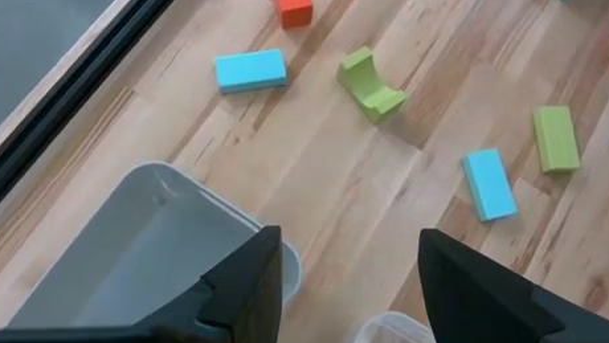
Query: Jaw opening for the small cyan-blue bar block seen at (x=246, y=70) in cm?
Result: 3.2
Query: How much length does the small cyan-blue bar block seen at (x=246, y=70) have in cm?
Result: 6.2
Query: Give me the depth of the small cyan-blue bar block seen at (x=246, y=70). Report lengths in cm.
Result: 38.2
